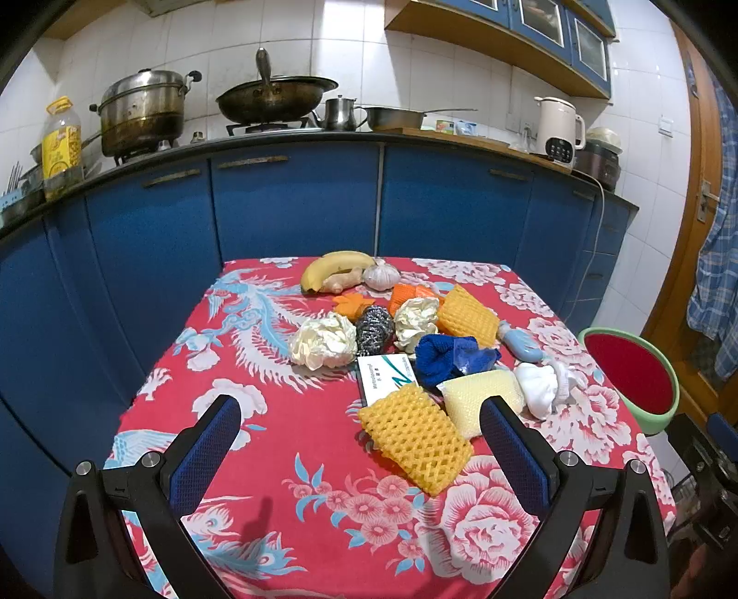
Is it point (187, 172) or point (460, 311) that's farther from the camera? point (187, 172)
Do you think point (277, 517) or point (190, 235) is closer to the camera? point (277, 517)
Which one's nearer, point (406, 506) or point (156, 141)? point (406, 506)
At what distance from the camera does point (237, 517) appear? 14.9 centimeters
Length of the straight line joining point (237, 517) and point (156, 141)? 88.6 centimeters
